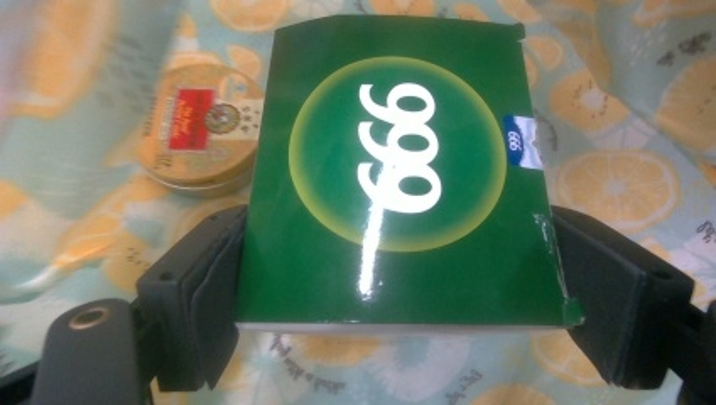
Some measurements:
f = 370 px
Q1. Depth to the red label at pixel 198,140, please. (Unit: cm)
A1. 18.6 cm

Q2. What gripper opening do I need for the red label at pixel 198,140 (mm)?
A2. 17 mm

